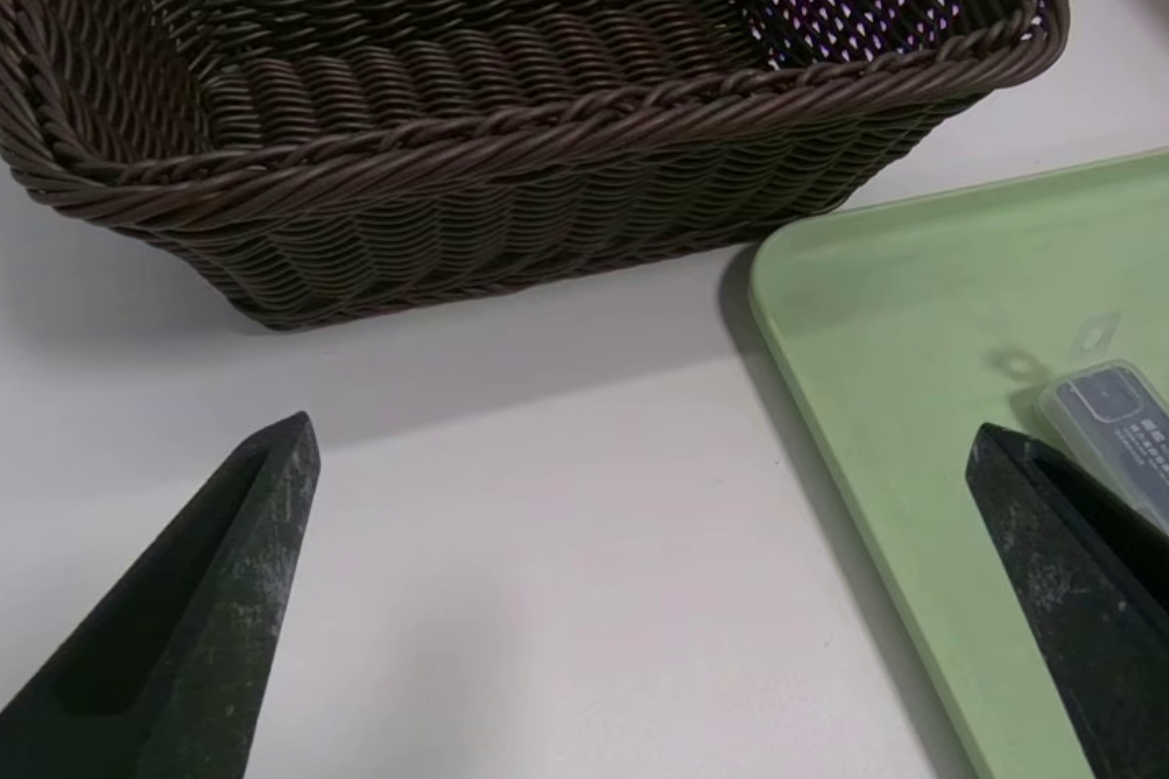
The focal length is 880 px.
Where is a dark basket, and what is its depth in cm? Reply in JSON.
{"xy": [393, 142], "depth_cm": 21.7}
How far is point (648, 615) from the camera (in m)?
0.264
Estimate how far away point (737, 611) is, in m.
0.266
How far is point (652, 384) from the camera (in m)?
0.305
